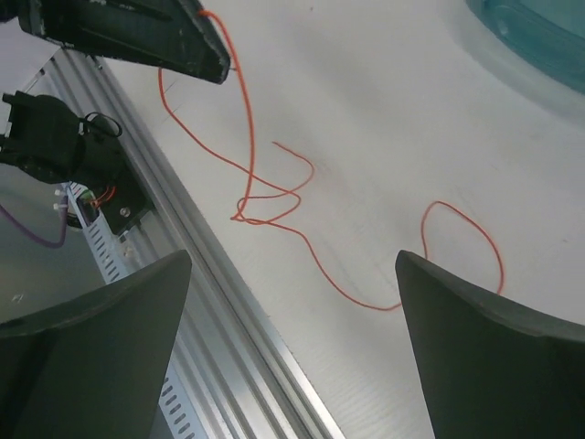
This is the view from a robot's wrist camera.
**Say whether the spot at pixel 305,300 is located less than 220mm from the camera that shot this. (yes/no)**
No.

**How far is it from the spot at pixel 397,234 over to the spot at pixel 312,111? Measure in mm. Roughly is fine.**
176

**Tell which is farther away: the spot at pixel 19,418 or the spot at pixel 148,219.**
spot at pixel 148,219

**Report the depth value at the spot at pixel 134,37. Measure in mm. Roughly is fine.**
163

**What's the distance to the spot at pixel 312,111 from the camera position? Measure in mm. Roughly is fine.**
415

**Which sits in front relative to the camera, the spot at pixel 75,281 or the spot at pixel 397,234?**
spot at pixel 397,234

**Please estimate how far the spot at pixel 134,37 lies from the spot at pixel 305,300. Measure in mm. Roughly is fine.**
276

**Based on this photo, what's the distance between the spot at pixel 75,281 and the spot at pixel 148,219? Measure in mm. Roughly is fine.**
146

